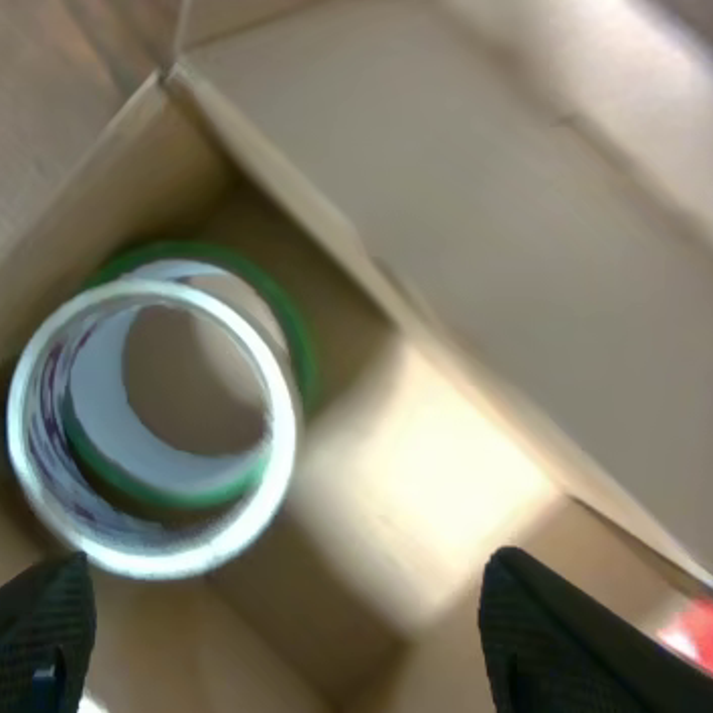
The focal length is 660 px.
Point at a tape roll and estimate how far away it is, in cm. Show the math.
Position in the image: (144, 550)
Opposite edges: (29, 341), (274, 513)
Apparent size = sqrt((274 - 29)^2 + (513 - 341)^2) = 299 px
Physical size: about 9.2 cm
Depth = focal length * physical size / apparent size = 660 * 9.2 / 299 = 20.3 cm
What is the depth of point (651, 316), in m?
0.210
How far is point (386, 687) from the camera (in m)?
0.252
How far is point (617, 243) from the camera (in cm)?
22.1
